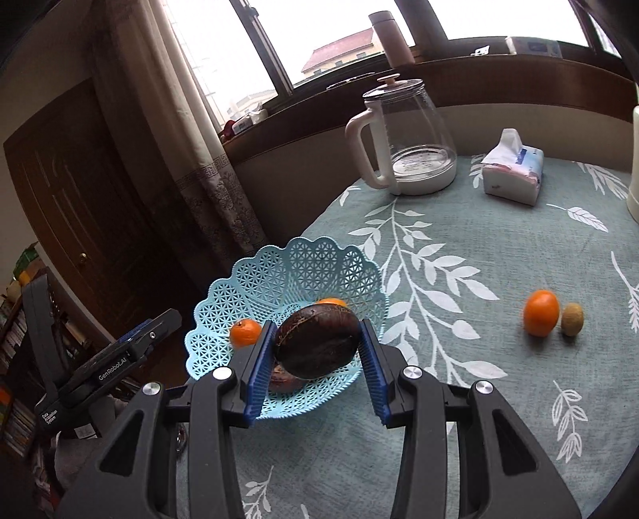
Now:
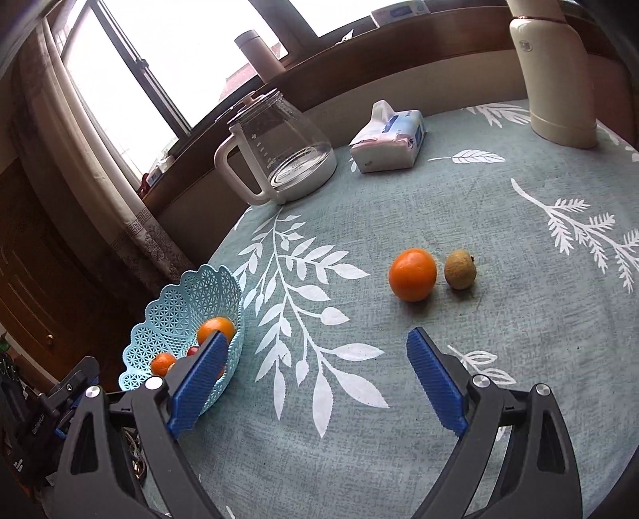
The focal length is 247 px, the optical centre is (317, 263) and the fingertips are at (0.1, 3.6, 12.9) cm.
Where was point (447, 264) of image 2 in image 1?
[567, 312]
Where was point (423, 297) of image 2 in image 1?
[545, 335]
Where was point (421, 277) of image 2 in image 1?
[550, 318]
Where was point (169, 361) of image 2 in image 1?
[256, 330]
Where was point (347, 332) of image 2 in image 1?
[477, 349]
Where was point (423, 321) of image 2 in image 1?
[539, 355]
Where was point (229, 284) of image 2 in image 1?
[355, 267]
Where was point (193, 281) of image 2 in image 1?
[303, 250]
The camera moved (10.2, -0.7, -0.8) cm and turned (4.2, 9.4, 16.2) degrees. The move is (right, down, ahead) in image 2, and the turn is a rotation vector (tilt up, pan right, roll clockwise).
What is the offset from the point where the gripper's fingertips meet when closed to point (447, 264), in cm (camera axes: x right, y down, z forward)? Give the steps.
Same point in image 1: (567, 312)
Lens distortion: too large to triangulate
Depth ≈ 16.6 cm
Right of the camera ≈ 9.7 cm
Down from the camera ≈ 0.0 cm
Offset = (right, down, depth) − fingertips = (9.7, 0.0, 16.6) − (0.1, 3.6, 12.9) = (9.6, -3.6, 3.7) cm
Would the fingertips close on that exact spot? no
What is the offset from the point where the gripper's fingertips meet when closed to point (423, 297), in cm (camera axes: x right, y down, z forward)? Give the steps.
Same point in image 1: (545, 335)
Lens distortion: too large to triangulate
Depth ≈ 17.2 cm
Right of the camera ≈ 8.0 cm
Down from the camera ≈ 2.5 cm
Offset = (right, down, depth) − fingertips = (8.0, 2.5, 17.2) − (0.1, 3.6, 12.9) = (7.9, -1.1, 4.3) cm
Would the fingertips close on that exact spot? no
